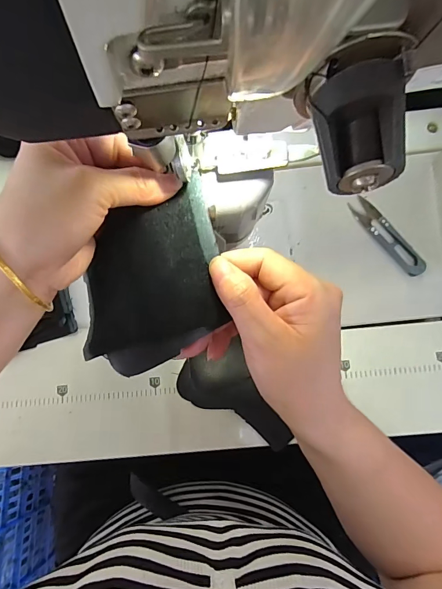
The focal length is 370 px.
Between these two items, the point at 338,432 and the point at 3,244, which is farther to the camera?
the point at 338,432

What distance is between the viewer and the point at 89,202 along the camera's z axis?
19.2 centimetres

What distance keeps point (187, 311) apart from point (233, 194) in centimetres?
7.7

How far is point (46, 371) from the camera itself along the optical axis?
1.240ft

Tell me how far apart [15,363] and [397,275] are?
1.363ft

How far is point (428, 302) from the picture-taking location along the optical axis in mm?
420

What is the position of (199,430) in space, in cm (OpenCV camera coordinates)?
(-2.3, 14.3, 37.2)

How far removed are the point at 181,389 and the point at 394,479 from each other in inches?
8.08

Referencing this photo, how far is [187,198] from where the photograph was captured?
0.767ft

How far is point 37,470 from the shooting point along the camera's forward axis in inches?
26.37

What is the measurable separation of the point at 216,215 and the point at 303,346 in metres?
0.10

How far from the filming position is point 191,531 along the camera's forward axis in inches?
9.58

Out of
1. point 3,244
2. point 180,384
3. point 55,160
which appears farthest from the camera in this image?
point 180,384

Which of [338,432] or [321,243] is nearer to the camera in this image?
[338,432]

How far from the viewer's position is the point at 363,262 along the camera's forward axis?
16.57 inches

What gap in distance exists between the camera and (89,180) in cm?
19.1

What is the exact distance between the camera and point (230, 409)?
1.235 feet

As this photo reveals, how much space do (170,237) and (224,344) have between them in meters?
0.08

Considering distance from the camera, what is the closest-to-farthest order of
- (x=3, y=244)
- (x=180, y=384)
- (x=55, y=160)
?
1. (x=3, y=244)
2. (x=55, y=160)
3. (x=180, y=384)

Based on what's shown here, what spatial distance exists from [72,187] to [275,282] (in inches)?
4.78

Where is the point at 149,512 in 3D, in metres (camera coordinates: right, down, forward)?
(-0.082, 0.253, 0.394)

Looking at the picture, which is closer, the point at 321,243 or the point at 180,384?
the point at 180,384

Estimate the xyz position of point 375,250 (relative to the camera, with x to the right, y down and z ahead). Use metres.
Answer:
(0.158, -0.042, 0.422)
